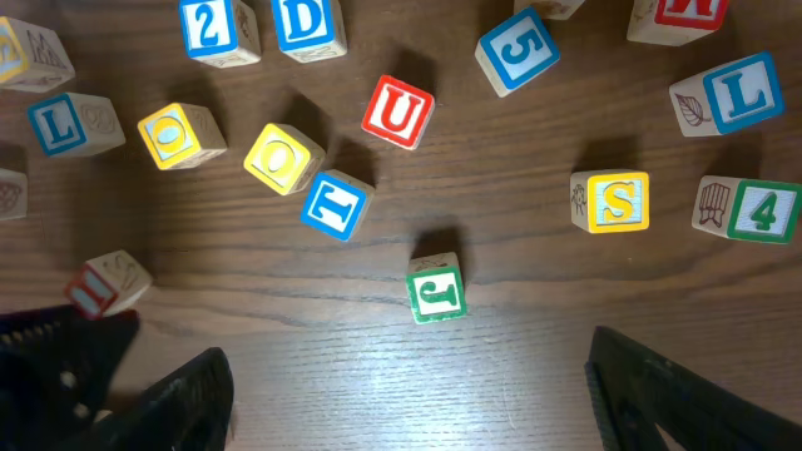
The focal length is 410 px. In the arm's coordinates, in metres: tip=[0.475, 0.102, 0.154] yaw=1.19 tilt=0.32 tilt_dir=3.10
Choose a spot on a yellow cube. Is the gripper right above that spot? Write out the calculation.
Yellow cube: pixel (179, 130)
Going straight down, the gripper lands at: (426, 248)
Error right in the image: about -0.137 m
Error up in the image: about 0.069 m
Image right, in the arm's axes = (cos(yaw), sin(yaw)) = (cos(1.19), sin(1.19)) = (0.372, 0.928)
Image up, in the arm's axes = (-sin(yaw), cos(yaw)) = (-0.928, 0.372)
Move = error right * image right + error up * image up = -0.137 * (0.372, 0.928) + 0.069 * (-0.928, 0.372) = (-0.115, -0.101) m
Goal = tip + move = (0.475, 0.102) + (-0.115, -0.101) = (0.360, 0.001) m
Distance to move = sqrt((-0.115)^2 + (-0.101)^2) = 0.153 m
Lined up (within 0.02 m)? 0.153 >= 0.02, so no
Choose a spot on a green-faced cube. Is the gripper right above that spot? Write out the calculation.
Green-faced cube: pixel (435, 290)
Going straight down, the gripper lands at: (426, 248)
Error right in the image: about 0.006 m
Error up in the image: about -0.018 m
Image right, in the arm's axes = (cos(yaw), sin(yaw)) = (cos(1.19), sin(1.19)) = (0.372, 0.928)
Image up, in the arm's axes = (-sin(yaw), cos(yaw)) = (-0.928, 0.372)
Move = error right * image right + error up * image up = 0.006 * (0.372, 0.928) + (-0.018) * (-0.928, 0.372) = (0.019, -0.001) m
Goal = tip + move = (0.475, 0.102) + (0.019, -0.001) = (0.494, 0.101) m
Distance to move = sqrt(0.019^2 + (-0.001)^2) = 0.019 m
Lined up (within 0.02 m)? 0.019 < 0.02, so yes
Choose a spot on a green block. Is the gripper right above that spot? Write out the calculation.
Green block: pixel (767, 204)
Going straight down, the gripper lands at: (426, 248)
Error right in the image: about 0.168 m
Error up in the image: about 0.032 m
Image right, in the arm's axes = (cos(yaw), sin(yaw)) = (cos(1.19), sin(1.19)) = (0.372, 0.928)
Image up, in the arm's axes = (-sin(yaw), cos(yaw)) = (-0.928, 0.372)
Move = error right * image right + error up * image up = 0.168 * (0.372, 0.928) + 0.032 * (-0.928, 0.372) = (0.033, 0.168) m
Goal = tip + move = (0.475, 0.102) + (0.033, 0.168) = (0.508, 0.270) m
Distance to move = sqrt(0.033^2 + 0.168^2) = 0.171 m
Lined up (within 0.02 m)? 0.171 >= 0.02, so no
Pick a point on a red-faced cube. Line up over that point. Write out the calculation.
Red-faced cube: pixel (402, 105)
Going straight down, the gripper lands at: (426, 248)
Error right in the image: about -0.012 m
Error up in the image: about 0.080 m
Image right, in the arm's axes = (cos(yaw), sin(yaw)) = (cos(1.19), sin(1.19)) = (0.372, 0.928)
Image up, in the arm's axes = (-sin(yaw), cos(yaw)) = (-0.928, 0.372)
Move = error right * image right + error up * image up = -0.012 * (0.372, 0.928) + 0.080 * (-0.928, 0.372) = (-0.079, 0.019) m
Goal = tip + move = (0.475, 0.102) + (-0.079, 0.019) = (0.396, 0.121) m
Distance to move = sqrt((-0.079)^2 + 0.019^2) = 0.081 m
Lined up to begin with (within 0.02 m)? 0.081 >= 0.02, so no
